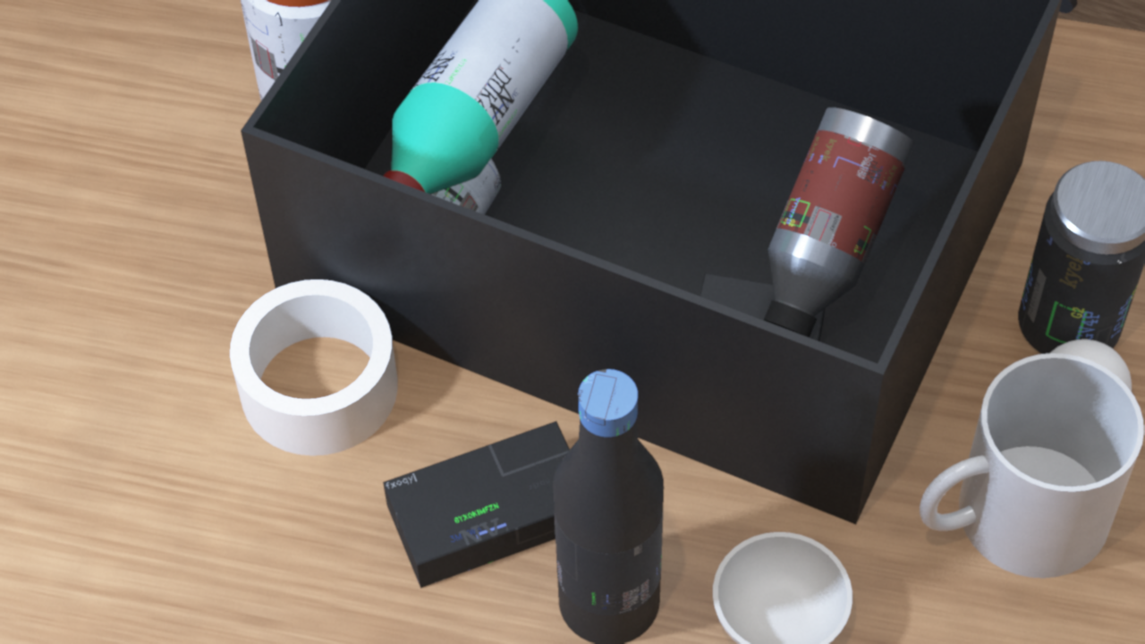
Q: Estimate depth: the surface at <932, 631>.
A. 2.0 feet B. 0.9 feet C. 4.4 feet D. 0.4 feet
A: C
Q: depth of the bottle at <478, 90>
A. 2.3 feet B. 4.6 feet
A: B
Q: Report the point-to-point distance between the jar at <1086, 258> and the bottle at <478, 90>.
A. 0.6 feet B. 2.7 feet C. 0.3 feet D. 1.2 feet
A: D
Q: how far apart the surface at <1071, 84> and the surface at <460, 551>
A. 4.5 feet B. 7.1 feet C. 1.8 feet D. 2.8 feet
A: C
